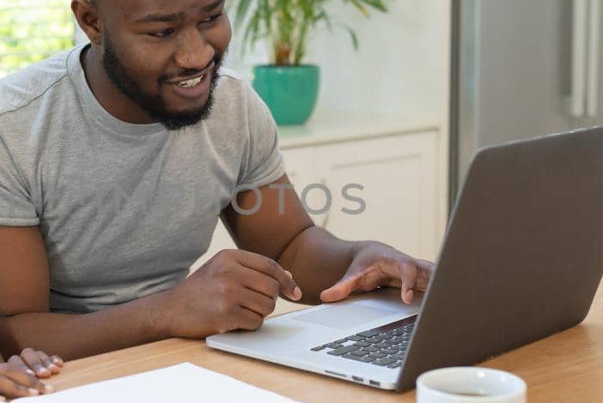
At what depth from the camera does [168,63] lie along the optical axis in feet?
5.11

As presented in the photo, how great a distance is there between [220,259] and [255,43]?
2.36m

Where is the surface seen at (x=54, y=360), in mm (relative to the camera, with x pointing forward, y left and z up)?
(1198, 246, -159)

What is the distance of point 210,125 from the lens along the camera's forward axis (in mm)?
1791

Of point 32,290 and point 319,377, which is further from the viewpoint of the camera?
point 32,290

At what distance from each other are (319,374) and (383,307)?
11.1 inches

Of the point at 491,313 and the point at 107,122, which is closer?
the point at 491,313

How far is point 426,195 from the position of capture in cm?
344

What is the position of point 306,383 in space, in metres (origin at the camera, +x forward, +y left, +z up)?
(1.17, 0.00, -0.17)

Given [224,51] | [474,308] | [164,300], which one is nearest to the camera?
[474,308]

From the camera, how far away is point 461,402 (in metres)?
0.92

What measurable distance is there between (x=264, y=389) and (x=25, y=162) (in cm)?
61

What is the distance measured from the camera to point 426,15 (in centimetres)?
340

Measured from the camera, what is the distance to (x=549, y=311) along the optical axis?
131cm

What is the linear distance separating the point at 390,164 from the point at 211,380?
2207 millimetres

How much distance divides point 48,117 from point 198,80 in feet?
0.73

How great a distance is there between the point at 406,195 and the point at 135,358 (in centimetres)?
219

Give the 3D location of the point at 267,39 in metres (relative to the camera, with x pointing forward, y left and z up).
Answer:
(3.63, 0.10, 0.48)

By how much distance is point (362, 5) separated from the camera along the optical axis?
11.5ft

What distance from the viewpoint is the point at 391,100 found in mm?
3549

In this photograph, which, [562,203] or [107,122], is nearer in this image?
[562,203]

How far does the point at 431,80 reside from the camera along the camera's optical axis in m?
3.42

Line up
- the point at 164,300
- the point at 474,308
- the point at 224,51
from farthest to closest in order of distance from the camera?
the point at 224,51 > the point at 164,300 > the point at 474,308
